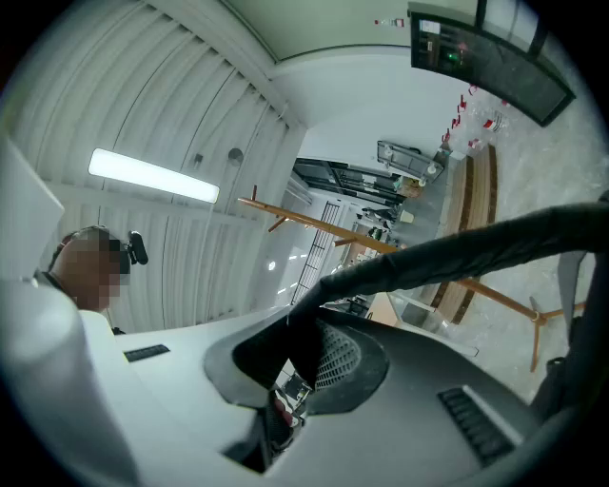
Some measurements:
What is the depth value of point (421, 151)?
Around 1.664 meters.
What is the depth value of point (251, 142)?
Around 1.797 meters.
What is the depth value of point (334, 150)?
Around 2.784 meters.
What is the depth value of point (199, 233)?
Around 1.641 meters.
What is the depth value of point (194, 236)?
Around 1.591 meters.
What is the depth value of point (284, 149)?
Around 2.313 meters.
